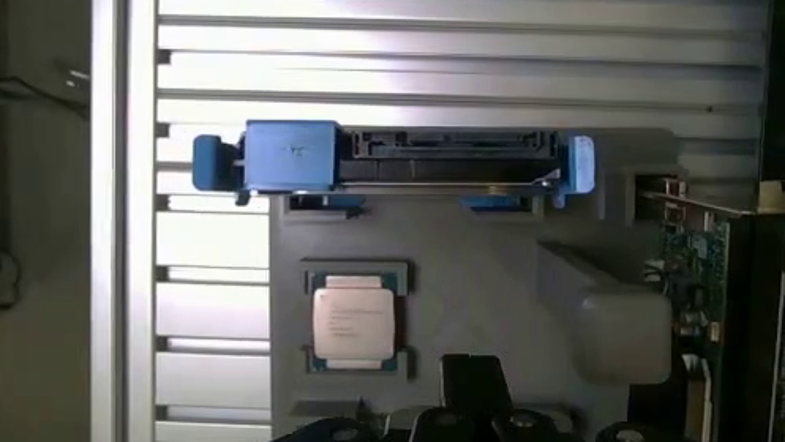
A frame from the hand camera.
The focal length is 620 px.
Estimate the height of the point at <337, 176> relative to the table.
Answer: It's 15.8 centimetres up.
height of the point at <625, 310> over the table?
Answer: Its height is 14.4 centimetres.
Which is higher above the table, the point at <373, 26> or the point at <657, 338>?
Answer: The point at <657, 338> is higher.
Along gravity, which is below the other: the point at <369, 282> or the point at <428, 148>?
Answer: It's the point at <369, 282>.
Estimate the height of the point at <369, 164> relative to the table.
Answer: Its height is 15.6 centimetres.
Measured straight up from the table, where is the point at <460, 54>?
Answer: Its height is 0.0 centimetres.
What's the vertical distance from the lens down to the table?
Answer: It's 33.9 centimetres up.
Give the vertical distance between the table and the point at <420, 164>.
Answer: It's 15.6 centimetres up.
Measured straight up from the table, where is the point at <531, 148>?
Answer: Its height is 15.5 centimetres.
